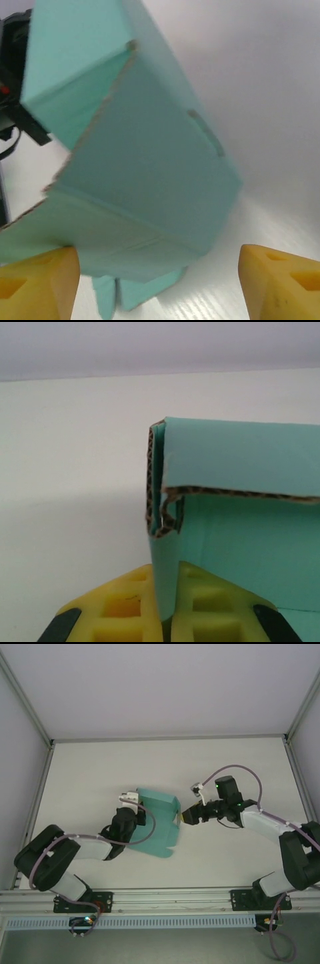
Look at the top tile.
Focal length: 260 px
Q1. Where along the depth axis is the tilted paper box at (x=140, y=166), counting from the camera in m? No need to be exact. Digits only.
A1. 0.09

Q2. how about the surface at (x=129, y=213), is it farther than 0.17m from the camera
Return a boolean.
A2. False

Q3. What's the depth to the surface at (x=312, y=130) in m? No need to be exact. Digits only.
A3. 0.18

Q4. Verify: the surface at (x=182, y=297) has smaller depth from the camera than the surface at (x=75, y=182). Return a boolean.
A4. False

